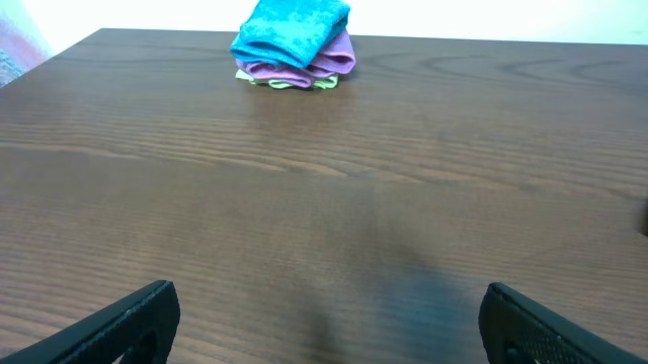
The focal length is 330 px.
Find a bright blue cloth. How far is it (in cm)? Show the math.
Location: (291, 26)
Opposite edges: (238, 34), (337, 34)
Span in pixels = 337 − 238 = 99 px
Actual span ≈ 12.4 cm
Depth = focal length × actual span ÷ span in pixels = 330 × 12.4 ÷ 99 = 41.3 cm
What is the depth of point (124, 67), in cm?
50.5
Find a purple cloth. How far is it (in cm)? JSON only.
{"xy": [334, 61], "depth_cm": 42.6}
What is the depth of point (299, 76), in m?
0.417
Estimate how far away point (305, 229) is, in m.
0.279
